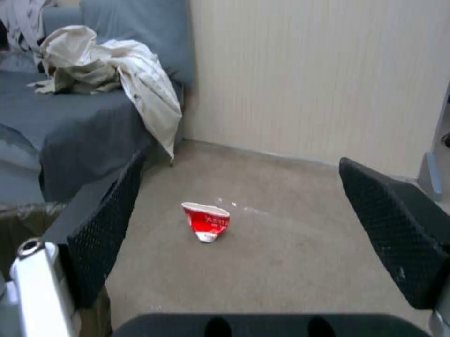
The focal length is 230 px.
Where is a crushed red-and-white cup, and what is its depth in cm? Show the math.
Pixel: (208, 220)
Endpoints: (188, 221), (227, 227)
Apparent size = √((227 − 188)² + (227 − 221)²) = 39 px
Physical size ≈ 12.7 cm
Distance = focal length × physical size ÷ apparent size = 230 × 12.7 ÷ 39 = 74.9 cm
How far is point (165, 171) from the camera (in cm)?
108.0
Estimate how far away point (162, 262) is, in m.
0.66
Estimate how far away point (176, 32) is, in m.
1.09
